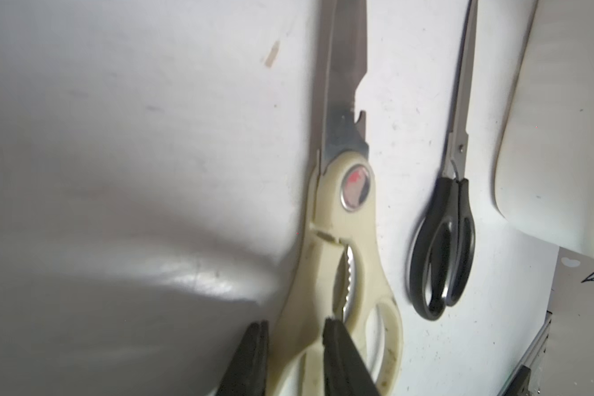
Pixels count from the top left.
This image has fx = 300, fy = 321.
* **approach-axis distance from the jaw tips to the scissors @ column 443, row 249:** 68 mm
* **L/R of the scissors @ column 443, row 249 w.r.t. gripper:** Right
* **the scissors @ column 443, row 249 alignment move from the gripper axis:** 83 mm right, 30 mm down
